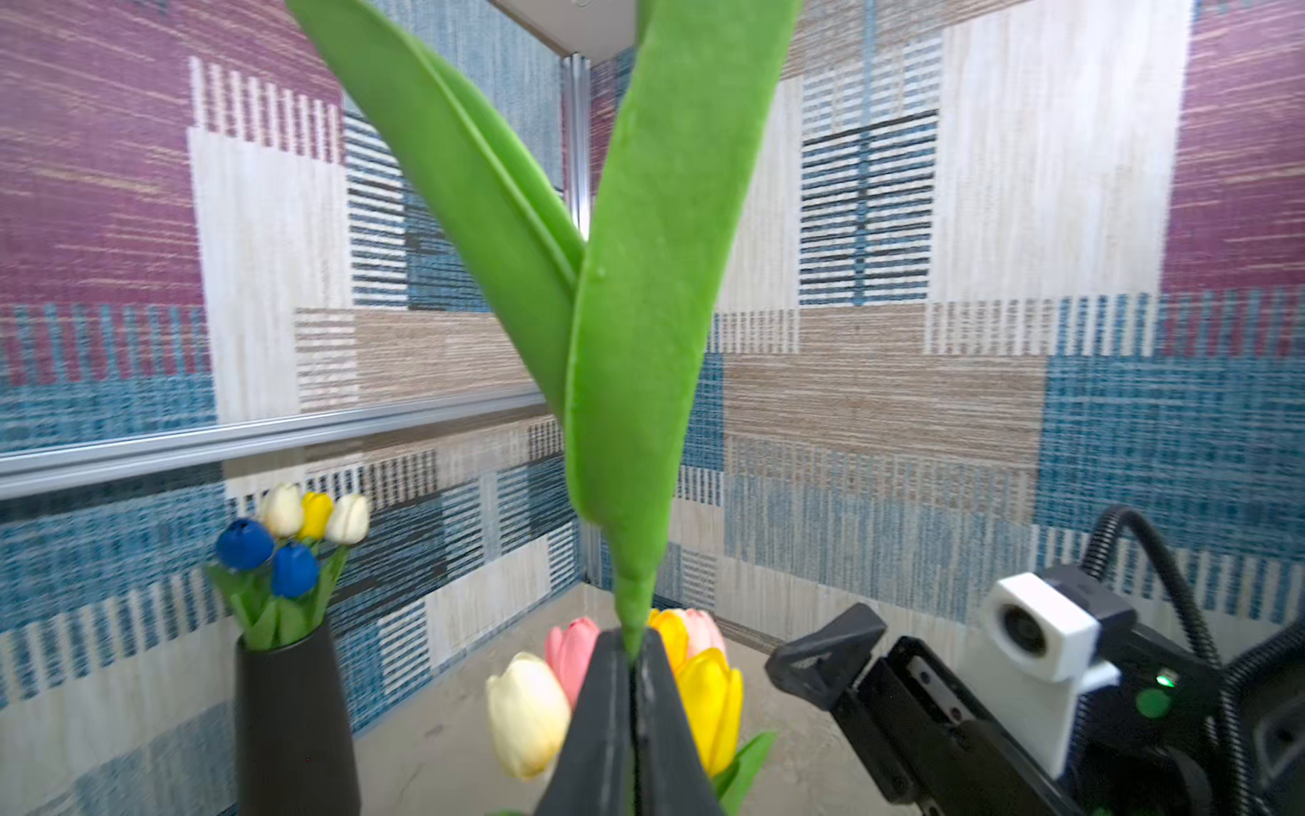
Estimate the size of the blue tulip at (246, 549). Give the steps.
Real span: about 3.8 cm
Endpoints: (226, 529), (261, 564)
Span in the image = sqrt((261 - 226)^2 + (564 - 529)^2) = 49 px
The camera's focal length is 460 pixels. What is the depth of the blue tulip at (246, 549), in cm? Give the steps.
Distance = focal length * real span / span in the image = 460 * 3.8 / 49 = 35.7 cm
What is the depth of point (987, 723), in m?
0.23
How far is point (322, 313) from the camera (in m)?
0.55
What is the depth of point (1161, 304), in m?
0.47
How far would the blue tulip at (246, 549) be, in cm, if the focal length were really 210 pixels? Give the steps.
Distance = focal length * real span / span in the image = 210 * 3.8 / 49 = 16.3 cm
